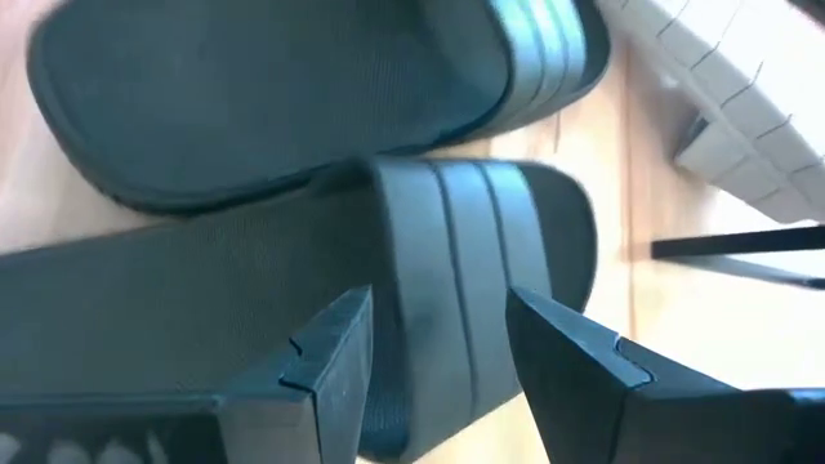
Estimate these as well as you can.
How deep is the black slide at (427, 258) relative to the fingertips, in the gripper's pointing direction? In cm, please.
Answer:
1.1 cm
